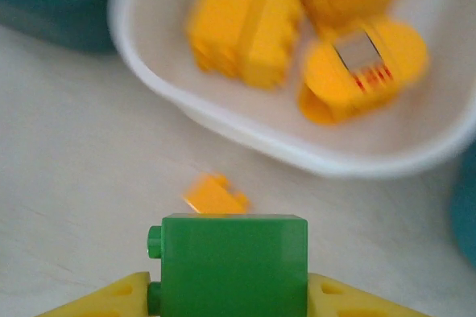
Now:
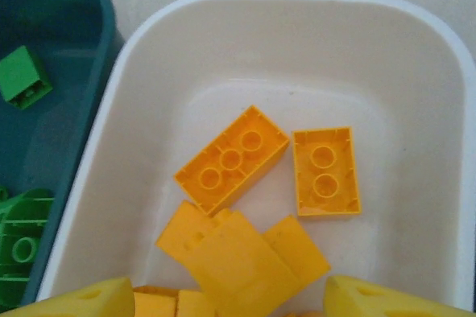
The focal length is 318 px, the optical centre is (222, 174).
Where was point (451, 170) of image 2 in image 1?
out of view
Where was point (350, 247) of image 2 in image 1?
[409, 9]
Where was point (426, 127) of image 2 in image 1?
out of view
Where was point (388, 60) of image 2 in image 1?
out of view
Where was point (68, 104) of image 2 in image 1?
out of view
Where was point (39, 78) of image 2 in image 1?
out of view
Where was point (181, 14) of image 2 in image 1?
out of view
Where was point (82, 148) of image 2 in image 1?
out of view
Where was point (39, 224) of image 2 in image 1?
out of view
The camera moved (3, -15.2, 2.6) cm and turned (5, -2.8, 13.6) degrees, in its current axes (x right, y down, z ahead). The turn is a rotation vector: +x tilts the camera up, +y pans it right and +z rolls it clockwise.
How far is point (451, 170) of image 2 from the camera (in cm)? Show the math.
Same point in image 1: out of view, so can't triangulate
Depth by eye ≈ 12.5 cm
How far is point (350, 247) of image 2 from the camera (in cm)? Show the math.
Same point in image 1: (409, 9)
Lens distortion: small
Corrected for the turn = (409, 9) rotated by (-5, 2.8, -13.6) degrees = (381, -1)
Shift in y = -1 − 247 = -248 px
Pixels from centre = -1 − 174 = -175 px
Depth = (focal length × move down − pixels from centre × move ahead) ÷ shift = (318 × (-15.2) − (-175) × 2.6) ÷ (-248) = (-4833.6 − (-455)) ÷ (-248) = -4378.6 ÷ (-248) = 17.7 cm
